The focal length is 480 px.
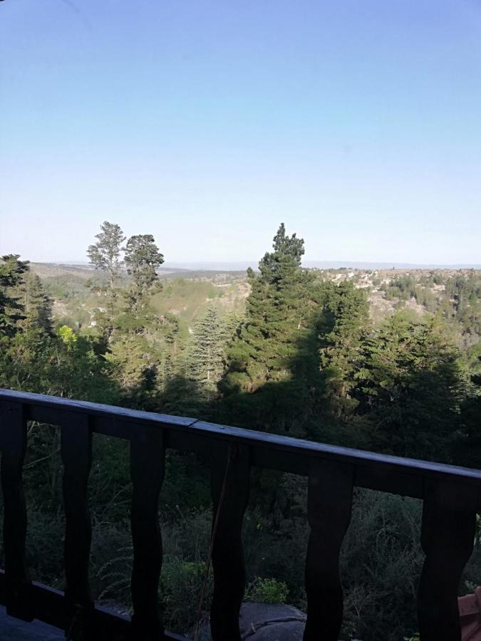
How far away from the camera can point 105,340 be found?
90.1ft

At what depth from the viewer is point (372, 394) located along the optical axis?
2373 cm

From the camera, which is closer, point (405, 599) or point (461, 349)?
point (405, 599)

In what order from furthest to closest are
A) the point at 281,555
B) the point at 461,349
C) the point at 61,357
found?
1. the point at 461,349
2. the point at 61,357
3. the point at 281,555

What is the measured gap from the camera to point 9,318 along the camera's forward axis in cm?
1781

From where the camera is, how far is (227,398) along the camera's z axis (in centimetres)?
2123

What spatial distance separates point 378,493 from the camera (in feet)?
23.1

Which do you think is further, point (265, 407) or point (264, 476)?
point (265, 407)

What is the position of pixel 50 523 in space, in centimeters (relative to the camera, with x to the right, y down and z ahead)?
(-258, 276, 649)

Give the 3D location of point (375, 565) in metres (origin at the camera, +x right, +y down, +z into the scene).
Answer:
(1.29, 2.35, 4.57)

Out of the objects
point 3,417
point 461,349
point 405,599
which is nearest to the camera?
point 3,417

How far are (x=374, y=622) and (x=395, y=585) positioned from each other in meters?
0.67

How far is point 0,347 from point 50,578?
13302mm

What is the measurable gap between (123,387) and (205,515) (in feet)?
54.5

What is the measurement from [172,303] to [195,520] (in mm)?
26673

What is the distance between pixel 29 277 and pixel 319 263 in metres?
16.8

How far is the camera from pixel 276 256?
23.9 m

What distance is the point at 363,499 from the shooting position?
6.82 metres

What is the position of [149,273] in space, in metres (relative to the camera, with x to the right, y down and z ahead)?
(-5.81, -2.97, 30.39)

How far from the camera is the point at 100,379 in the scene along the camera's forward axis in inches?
704

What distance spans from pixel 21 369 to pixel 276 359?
10906mm

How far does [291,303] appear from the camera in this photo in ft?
72.9

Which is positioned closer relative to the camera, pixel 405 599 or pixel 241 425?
pixel 405 599
